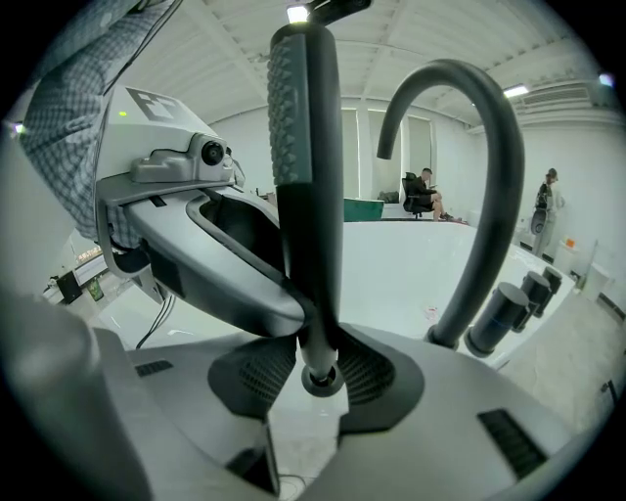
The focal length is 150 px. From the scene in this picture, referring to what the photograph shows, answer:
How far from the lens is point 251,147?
300.7 centimetres

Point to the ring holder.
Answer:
(321, 381)

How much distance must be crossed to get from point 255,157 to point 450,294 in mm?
4194

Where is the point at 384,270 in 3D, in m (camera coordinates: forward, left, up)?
(0.729, -0.359, -0.110)

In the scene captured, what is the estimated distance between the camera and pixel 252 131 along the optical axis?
9.302 ft

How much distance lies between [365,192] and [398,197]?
0.860m

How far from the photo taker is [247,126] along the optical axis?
2778 millimetres

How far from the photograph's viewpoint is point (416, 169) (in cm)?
285.3

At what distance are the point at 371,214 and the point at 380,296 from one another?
2.258 metres

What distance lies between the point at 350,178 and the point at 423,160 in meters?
1.854

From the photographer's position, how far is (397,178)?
10.010 feet

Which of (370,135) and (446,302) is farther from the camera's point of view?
(370,135)

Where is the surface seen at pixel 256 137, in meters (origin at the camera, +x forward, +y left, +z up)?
(2.904, 1.440, 2.706)

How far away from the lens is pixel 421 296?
777 millimetres

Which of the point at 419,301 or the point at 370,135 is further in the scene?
the point at 370,135

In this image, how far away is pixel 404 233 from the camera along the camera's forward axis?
70.5 centimetres

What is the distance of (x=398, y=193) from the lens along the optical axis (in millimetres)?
3195
